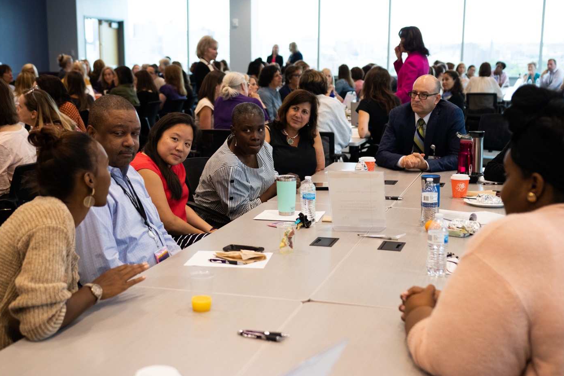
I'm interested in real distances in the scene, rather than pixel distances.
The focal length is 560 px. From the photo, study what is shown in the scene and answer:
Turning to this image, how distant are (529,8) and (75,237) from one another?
1268 cm

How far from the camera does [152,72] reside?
10.5 meters

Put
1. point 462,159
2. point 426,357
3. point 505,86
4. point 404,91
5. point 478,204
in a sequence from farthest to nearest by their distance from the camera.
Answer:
point 505,86 → point 404,91 → point 462,159 → point 478,204 → point 426,357

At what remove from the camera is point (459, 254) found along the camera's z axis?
6.28 ft

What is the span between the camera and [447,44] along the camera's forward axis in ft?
42.9

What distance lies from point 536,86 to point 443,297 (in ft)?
1.43

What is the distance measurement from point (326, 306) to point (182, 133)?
1.50 m

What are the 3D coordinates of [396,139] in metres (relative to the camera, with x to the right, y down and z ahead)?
(0.81, -0.34, 3.95)

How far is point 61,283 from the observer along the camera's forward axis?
1.31 m

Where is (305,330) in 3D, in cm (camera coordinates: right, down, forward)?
(6, 34, 134)

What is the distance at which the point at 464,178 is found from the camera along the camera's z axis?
2.80 metres

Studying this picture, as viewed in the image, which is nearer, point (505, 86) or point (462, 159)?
point (462, 159)

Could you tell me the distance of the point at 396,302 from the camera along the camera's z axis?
1506mm

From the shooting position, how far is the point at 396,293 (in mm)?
1569

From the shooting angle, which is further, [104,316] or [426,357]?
[104,316]

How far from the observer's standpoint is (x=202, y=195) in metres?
3.17

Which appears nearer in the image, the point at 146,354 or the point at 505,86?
the point at 146,354

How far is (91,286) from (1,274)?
211mm

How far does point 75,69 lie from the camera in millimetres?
8750

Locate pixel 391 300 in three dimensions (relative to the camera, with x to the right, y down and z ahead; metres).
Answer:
(0.30, 0.30, 1.52)

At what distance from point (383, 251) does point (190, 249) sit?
0.68 metres

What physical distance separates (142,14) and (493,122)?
42.1ft

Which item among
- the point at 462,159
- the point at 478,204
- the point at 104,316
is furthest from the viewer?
the point at 462,159
